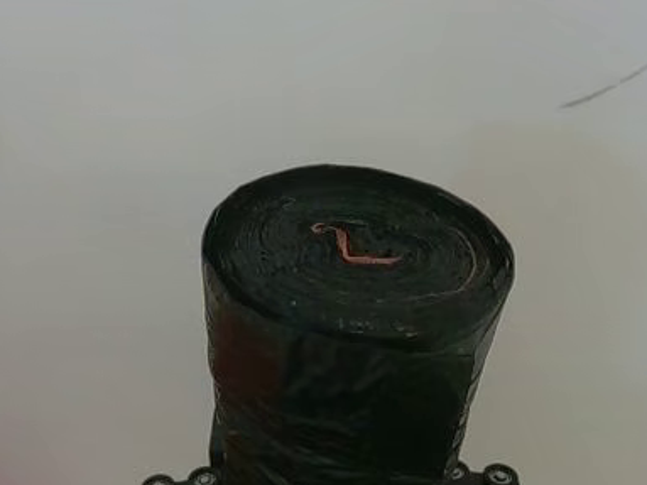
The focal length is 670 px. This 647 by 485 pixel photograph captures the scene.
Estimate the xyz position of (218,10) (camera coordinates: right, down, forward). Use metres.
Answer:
(-0.035, -0.076, 0.221)

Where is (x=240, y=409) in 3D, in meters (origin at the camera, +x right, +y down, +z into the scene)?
(-0.014, 0.028, 0.110)

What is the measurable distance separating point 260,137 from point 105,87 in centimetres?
6.8

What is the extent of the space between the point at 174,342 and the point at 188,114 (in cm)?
10.0

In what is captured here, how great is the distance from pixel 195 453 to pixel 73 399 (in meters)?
0.071

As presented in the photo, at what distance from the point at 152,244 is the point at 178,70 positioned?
0.235 feet

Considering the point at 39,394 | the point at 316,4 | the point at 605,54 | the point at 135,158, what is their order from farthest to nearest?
the point at 39,394
the point at 135,158
the point at 316,4
the point at 605,54

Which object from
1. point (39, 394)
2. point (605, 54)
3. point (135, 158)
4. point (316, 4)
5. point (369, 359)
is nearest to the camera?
point (369, 359)

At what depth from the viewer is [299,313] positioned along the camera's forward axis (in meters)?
0.095

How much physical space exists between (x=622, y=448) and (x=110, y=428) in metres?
0.231

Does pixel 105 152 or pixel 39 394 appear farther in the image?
pixel 39 394

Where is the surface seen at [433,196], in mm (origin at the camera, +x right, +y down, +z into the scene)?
(21, -9, 131)

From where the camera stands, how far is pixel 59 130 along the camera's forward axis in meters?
0.267

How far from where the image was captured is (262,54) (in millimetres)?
219

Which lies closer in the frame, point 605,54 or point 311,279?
point 311,279

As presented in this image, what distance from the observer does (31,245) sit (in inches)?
11.69

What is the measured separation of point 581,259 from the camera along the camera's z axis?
197 millimetres

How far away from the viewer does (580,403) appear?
21.2cm

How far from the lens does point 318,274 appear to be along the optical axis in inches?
4.15

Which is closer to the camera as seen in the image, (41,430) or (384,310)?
(384,310)

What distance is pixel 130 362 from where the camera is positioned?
0.299m

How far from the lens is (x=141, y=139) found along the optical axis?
0.252 metres

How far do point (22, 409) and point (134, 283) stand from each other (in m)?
0.124
